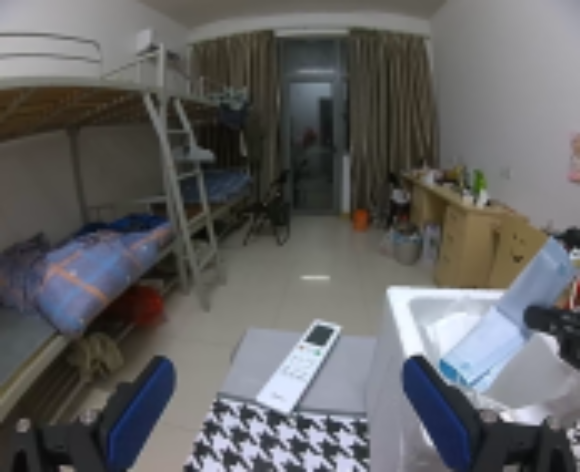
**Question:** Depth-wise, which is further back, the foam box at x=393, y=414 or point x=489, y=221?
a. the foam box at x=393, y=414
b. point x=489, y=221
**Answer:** b

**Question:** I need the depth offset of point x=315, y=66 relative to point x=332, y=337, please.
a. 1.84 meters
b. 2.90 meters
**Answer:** b

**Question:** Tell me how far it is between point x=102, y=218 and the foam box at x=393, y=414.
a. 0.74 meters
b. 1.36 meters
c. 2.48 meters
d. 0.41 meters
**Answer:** c

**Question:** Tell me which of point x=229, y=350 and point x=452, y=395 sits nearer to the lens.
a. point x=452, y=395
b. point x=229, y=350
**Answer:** a

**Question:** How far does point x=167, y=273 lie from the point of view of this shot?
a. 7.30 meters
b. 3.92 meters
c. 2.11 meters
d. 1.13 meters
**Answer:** c

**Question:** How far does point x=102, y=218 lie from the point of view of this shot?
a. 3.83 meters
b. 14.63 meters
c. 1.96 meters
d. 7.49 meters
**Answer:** c

